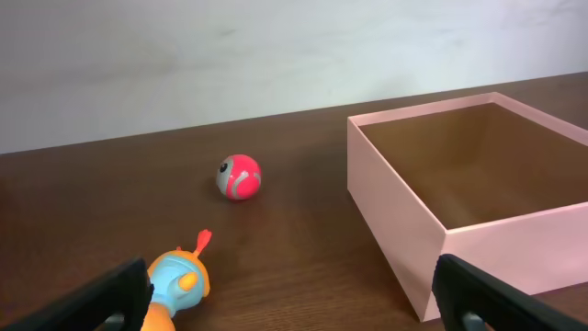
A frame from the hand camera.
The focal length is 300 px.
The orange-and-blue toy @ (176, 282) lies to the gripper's left.
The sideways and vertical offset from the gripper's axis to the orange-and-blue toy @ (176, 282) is 0.098 meters left and 0.122 meters down.
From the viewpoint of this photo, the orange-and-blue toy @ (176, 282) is 0.246 meters away.
